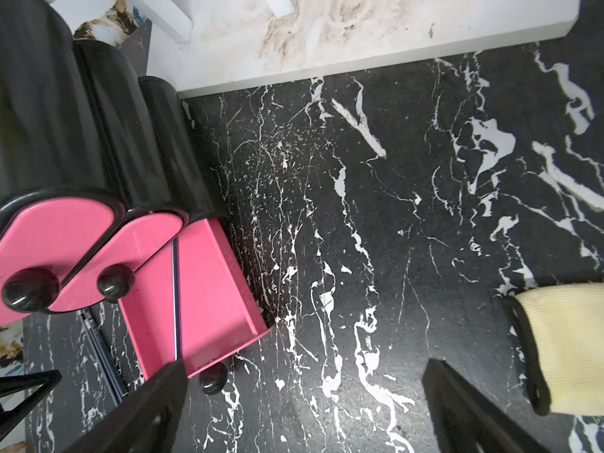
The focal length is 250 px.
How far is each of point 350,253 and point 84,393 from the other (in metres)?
0.500

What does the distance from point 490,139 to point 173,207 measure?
0.888ft

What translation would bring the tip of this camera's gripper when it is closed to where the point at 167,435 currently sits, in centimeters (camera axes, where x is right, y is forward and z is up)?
(-4.5, -1.3, -1.1)

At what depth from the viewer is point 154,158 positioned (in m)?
0.233

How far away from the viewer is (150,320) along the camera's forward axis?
325mm

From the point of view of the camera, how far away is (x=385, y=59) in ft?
0.762

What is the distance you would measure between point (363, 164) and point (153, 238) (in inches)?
8.21

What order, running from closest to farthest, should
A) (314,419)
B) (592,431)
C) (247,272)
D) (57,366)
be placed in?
(592,431)
(314,419)
(247,272)
(57,366)

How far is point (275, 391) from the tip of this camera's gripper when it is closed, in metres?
0.209

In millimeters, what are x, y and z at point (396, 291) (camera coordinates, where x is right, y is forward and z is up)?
(84, 223, -54)

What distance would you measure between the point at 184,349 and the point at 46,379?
0.658ft

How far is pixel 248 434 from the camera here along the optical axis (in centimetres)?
27.8

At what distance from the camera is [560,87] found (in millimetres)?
184

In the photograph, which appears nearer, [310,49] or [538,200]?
[538,200]

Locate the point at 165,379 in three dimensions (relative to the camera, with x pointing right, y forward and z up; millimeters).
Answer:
(-42, 79, -44)

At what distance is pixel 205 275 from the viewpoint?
306mm

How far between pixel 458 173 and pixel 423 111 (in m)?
0.060

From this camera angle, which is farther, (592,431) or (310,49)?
(310,49)

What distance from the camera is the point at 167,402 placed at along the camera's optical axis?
3.17 inches

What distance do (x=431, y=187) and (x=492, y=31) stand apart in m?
0.115

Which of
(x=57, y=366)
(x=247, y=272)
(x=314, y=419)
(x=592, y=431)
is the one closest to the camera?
(x=592, y=431)

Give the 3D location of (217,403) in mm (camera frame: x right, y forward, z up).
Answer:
(-100, 300, -196)

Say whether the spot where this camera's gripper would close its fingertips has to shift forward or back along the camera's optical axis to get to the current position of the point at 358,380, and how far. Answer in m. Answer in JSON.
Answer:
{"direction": "forward", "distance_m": 0.137}

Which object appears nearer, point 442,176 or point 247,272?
point 442,176

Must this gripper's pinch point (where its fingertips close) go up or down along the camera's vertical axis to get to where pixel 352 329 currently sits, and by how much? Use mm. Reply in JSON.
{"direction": "down", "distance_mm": 39}

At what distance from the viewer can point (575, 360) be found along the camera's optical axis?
159mm

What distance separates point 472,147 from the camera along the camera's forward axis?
0.673 ft
